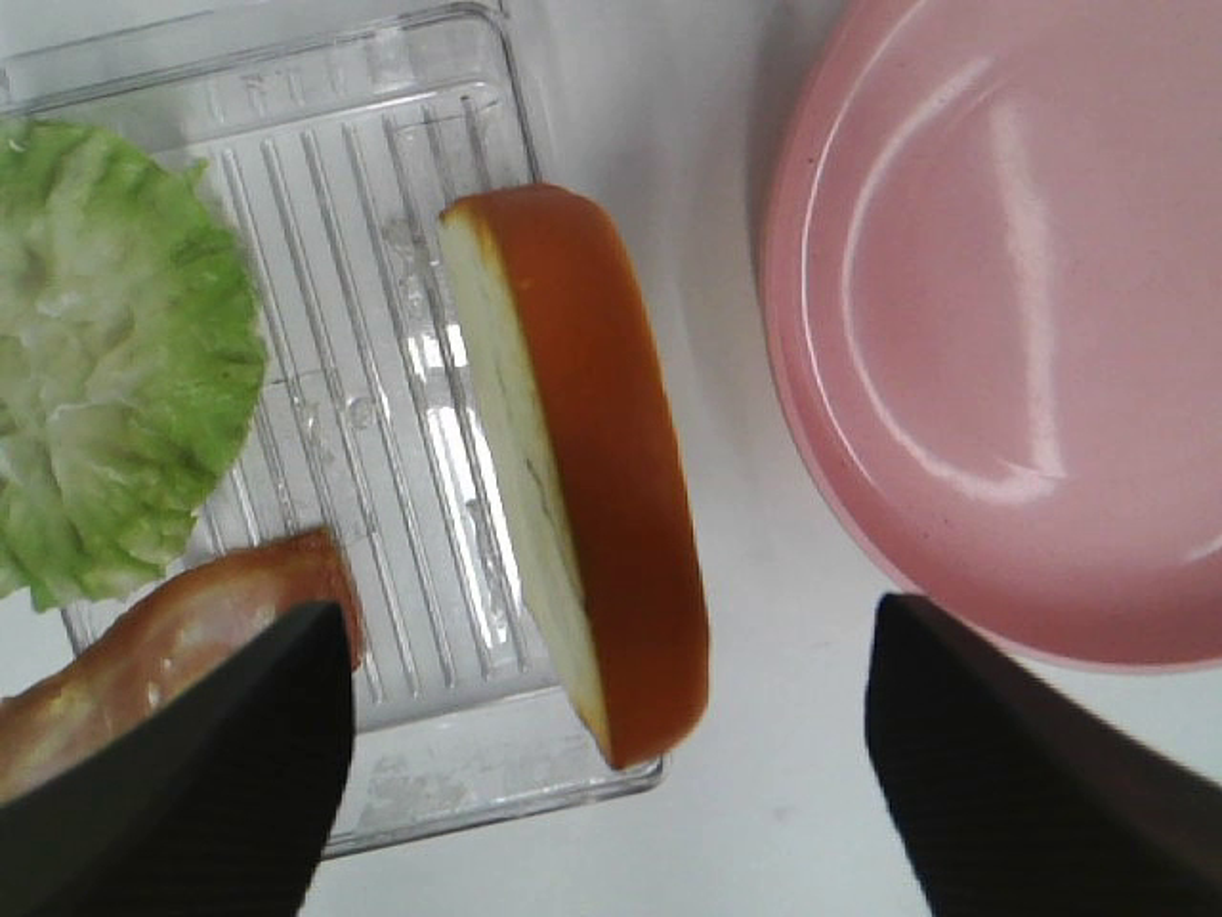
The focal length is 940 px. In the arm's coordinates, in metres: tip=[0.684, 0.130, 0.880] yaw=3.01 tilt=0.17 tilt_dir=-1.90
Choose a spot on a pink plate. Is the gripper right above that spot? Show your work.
Pink plate: at (990, 277)
Where the gripper would land: (601, 616)
Offset right in the image ≈ 0.112 m
Offset up in the image ≈ 0.043 m
Image right, in the arm's axes = (cos(yaw), sin(yaw)) = (cos(3.01), sin(3.01)) = (-0.991, 0.131)
Image up, in the arm's axes = (-sin(yaw), cos(yaw)) = (-0.131, -0.991)
Move = offset right * image right + offset up * image up = 0.112 * (-0.991, 0.131) + 0.043 * (-0.131, -0.991) = (-0.117, -0.028) m
Goal = tip + move = (0.684, 0.130) + (-0.117, -0.028) = (0.567, 0.102) m
Distance to move = sqrt((-0.117)^2 + (-0.028)^2) = 0.120 m
Lined up (within 0.02 m)? 0.120 >= 0.02, so no
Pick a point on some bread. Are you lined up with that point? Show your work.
Bread: at (566, 373)
Where the gripper would land: (601, 616)
Offset right in the image ≈ -0.006 m
Offset up in the image ≈ 0.036 m
Image right, in the arm's axes = (cos(yaw), sin(yaw)) = (cos(3.01), sin(3.01)) = (-0.991, 0.131)
Image up, in the arm's axes = (-sin(yaw), cos(yaw)) = (-0.131, -0.991)
Move = offset right * image right + offset up * image up = -0.006 * (-0.991, 0.131) + 0.036 * (-0.131, -0.991) = (0.001, -0.036) m
Goal = tip + move = (0.684, 0.130) + (0.001, -0.036) = (0.685, 0.094) m
Distance to move = sqrt(0.001^2 + (-0.036)^2) = 0.036 m
Lined up (within 0.02 m)? 0.036 >= 0.02, so no
